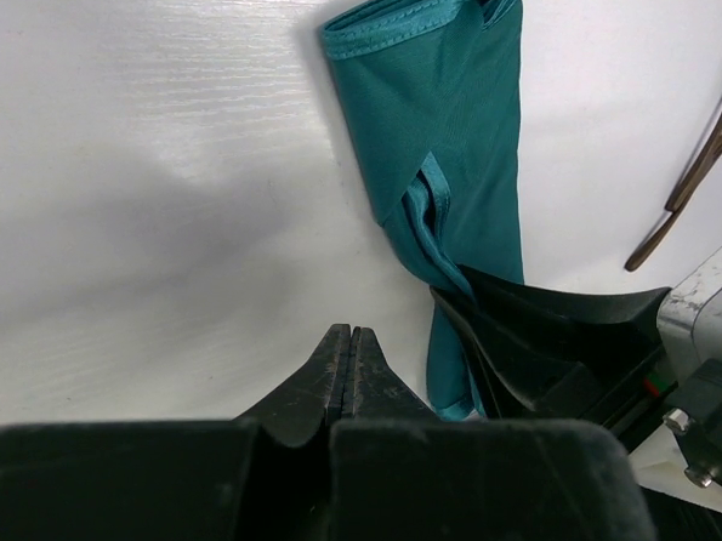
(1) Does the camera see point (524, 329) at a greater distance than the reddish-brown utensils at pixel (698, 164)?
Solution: No
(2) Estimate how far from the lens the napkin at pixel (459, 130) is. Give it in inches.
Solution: 8.4 inches
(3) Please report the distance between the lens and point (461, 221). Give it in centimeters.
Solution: 23.9 centimeters
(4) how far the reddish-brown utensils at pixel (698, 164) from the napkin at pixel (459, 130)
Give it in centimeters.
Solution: 30.8 centimeters
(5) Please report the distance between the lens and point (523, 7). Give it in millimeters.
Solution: 214 millimeters
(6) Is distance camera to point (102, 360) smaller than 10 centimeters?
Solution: No
